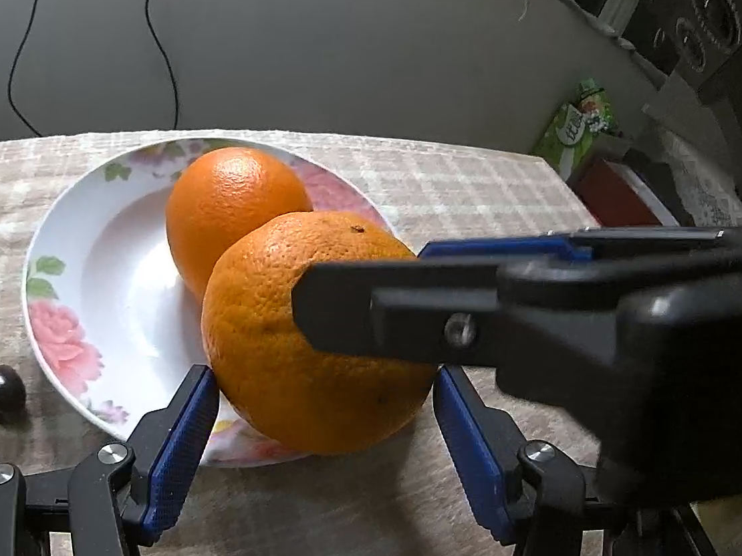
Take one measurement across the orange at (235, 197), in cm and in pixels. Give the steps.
Physical size: about 6.0 cm
Edge pixels: (170, 251), (281, 161)
Size in the image = sqrt((281 - 170)^2 + (251 - 161)^2) = 143 px
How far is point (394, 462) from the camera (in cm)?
16.3
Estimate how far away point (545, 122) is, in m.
0.78
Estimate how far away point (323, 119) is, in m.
0.62
